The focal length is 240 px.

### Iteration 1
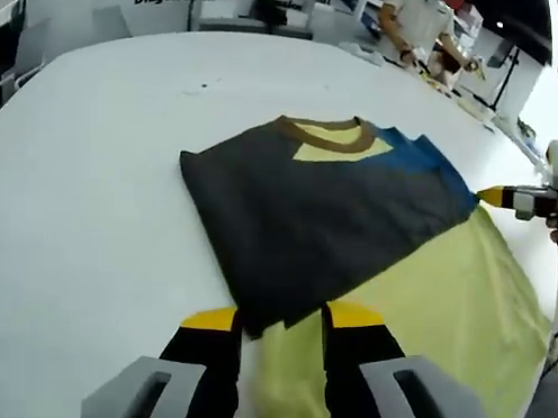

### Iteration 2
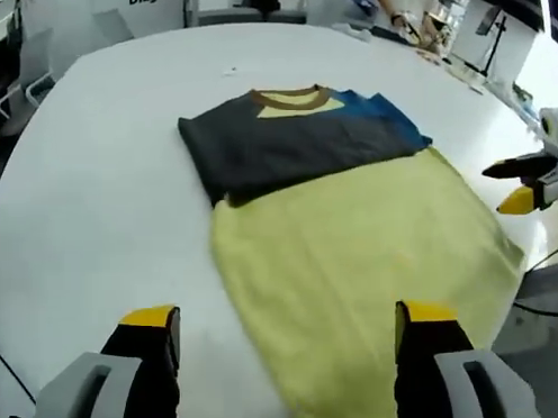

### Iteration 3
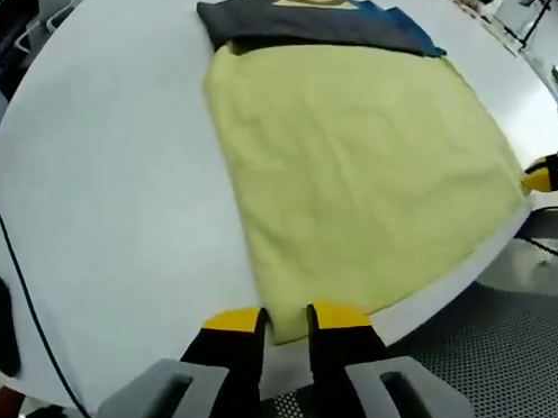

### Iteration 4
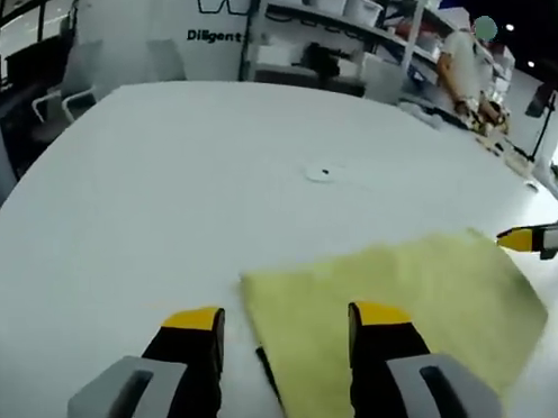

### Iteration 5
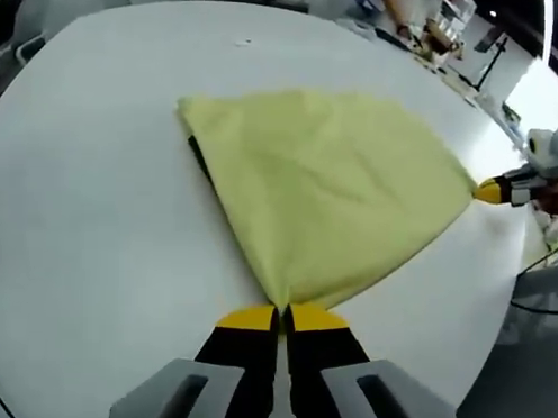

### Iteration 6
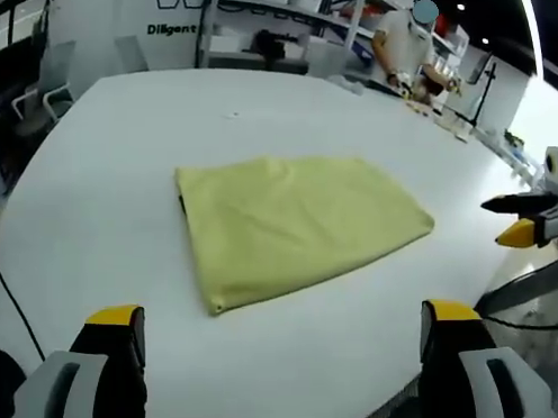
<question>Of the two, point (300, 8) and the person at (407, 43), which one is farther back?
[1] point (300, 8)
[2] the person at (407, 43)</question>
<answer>1</answer>
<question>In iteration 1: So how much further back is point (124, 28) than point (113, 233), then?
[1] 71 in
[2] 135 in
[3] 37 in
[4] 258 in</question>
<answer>3</answer>
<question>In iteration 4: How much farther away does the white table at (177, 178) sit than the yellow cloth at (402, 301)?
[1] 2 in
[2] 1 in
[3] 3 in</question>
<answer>3</answer>
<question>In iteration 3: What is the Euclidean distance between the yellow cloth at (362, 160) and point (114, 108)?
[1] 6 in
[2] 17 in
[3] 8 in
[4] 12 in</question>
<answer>3</answer>
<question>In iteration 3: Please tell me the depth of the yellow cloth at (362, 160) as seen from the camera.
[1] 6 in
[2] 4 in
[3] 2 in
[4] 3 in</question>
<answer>1</answer>
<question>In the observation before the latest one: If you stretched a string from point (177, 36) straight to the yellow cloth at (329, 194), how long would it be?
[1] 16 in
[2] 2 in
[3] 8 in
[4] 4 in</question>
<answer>1</answer>
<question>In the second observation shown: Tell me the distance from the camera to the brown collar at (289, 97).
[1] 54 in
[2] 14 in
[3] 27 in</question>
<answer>2</answer>
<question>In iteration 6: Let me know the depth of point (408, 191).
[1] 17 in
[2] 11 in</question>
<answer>1</answer>
